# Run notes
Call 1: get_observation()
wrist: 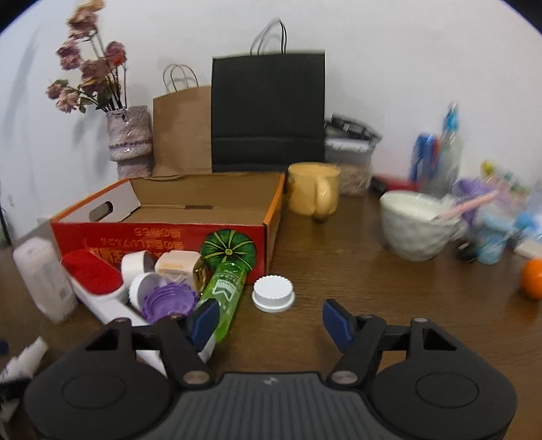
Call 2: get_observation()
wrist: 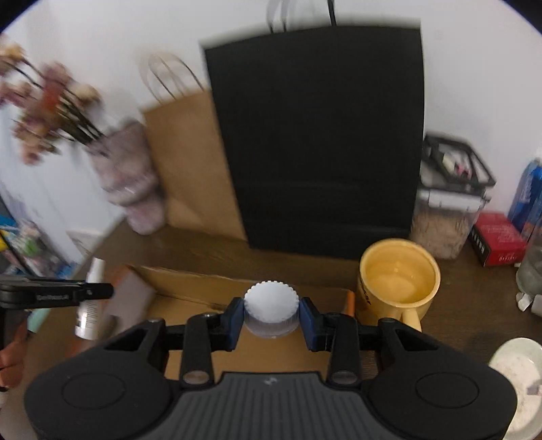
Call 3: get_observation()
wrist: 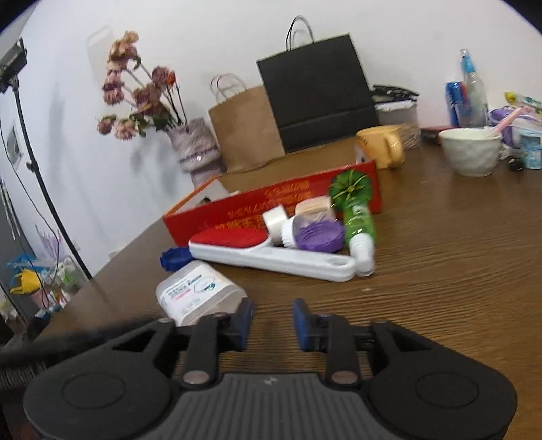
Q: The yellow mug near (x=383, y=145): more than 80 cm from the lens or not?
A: No
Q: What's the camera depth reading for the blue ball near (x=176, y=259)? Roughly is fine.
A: 34 cm
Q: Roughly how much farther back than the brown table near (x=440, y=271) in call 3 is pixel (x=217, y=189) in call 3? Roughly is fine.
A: 37 cm
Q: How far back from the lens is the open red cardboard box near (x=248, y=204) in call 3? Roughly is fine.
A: 34 cm
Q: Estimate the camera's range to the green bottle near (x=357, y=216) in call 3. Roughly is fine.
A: 25 cm
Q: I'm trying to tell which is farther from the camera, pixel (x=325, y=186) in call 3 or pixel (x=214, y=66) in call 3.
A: Pixel (x=214, y=66) in call 3
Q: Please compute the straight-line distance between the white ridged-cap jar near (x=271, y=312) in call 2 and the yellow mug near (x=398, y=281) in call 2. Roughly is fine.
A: 21 cm
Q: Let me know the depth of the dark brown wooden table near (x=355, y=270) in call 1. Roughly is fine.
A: 29 cm
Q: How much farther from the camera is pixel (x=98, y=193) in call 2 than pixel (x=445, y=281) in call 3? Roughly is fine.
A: 51 cm
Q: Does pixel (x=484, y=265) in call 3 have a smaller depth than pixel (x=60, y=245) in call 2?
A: Yes
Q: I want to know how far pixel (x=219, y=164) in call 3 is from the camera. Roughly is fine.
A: 75 cm
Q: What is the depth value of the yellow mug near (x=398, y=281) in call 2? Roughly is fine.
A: 28 cm
